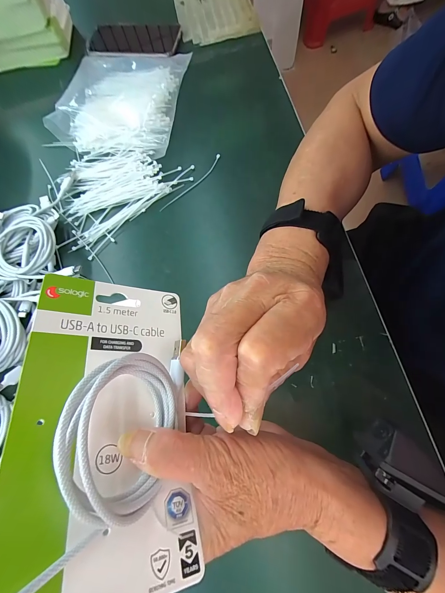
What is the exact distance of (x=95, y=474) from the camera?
144 millimetres

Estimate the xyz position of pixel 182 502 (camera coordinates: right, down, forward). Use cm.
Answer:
(-2.4, 12.3, 15.8)

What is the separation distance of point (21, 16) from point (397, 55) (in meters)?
0.515

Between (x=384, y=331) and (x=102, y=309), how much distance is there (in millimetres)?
279

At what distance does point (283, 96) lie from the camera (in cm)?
38.0

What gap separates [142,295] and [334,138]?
24.0 cm

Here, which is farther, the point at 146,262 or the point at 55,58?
the point at 55,58

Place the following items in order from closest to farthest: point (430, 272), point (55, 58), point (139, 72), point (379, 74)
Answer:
point (379, 74), point (430, 272), point (139, 72), point (55, 58)

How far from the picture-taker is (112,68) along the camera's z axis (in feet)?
1.347

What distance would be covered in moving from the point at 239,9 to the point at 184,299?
1.634 ft

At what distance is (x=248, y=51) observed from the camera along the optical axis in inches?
15.89

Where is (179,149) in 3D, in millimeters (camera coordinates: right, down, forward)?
(-60, -208, 366)

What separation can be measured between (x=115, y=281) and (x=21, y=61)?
44.1 cm

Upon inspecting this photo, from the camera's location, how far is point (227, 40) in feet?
1.359

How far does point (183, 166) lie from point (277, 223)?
0.201 m

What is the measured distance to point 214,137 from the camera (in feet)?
1.229

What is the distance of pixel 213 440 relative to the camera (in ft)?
0.537

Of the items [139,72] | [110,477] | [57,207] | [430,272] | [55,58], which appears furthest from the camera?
[55,58]

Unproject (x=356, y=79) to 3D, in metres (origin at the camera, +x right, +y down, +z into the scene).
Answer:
(0.141, -0.229, 0.277)

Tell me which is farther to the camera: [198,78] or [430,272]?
[198,78]

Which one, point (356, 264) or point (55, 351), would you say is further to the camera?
point (356, 264)

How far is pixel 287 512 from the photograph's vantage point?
0.157m

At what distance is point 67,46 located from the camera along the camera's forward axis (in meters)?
0.440
